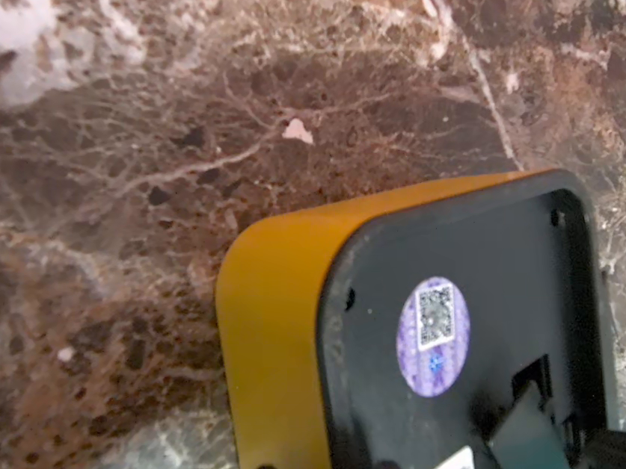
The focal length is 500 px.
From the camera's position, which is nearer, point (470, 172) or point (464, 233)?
point (464, 233)

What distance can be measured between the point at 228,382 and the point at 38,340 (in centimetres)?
4.0

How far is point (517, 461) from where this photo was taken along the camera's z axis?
123 mm

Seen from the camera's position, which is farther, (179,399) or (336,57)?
(336,57)

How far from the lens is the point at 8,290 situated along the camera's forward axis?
9.4 centimetres

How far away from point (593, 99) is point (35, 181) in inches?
8.90

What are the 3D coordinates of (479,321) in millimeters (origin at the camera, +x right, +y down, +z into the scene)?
(39, 19, 117)

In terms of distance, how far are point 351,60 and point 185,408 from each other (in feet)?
0.309

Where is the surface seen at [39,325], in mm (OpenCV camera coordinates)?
(-51, 16, 97)

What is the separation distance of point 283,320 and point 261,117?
5.3 centimetres

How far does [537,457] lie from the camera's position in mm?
128

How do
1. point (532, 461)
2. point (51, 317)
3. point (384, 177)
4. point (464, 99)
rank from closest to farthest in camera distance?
point (51, 317), point (532, 461), point (384, 177), point (464, 99)

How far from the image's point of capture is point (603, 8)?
229mm

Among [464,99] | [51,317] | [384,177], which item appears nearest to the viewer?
[51,317]

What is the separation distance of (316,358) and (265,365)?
1.8 centimetres

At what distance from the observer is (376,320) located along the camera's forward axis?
98 millimetres

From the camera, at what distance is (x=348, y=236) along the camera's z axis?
88mm

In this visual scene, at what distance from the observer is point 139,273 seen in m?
0.107

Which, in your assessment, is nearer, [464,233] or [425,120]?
[464,233]

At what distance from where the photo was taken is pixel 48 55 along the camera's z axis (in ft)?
0.314

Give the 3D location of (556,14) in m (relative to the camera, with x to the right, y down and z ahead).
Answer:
(0.102, -0.087, 0.204)

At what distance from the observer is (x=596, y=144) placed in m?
0.225
